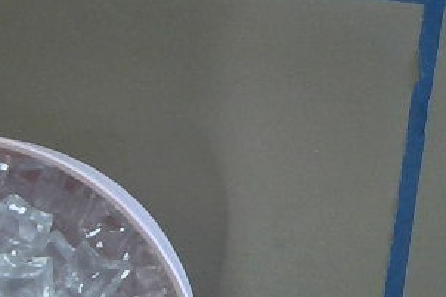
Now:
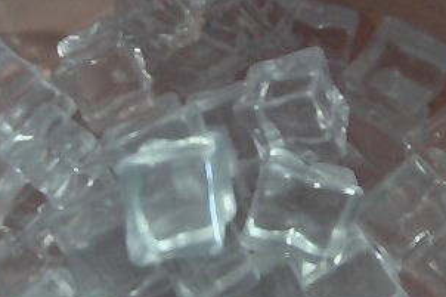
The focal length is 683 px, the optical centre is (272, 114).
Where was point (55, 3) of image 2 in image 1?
out of view
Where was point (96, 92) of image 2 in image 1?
out of view
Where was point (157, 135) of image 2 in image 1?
out of view
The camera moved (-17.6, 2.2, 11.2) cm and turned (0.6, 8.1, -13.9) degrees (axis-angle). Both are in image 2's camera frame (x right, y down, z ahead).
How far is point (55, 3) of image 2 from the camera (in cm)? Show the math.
Same point in image 1: out of view, so can't triangulate
Depth by eye ≈ 17.4 cm
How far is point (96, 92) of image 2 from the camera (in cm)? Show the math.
Same point in image 1: out of view, so can't triangulate
Depth by eye ≈ 18.1 cm
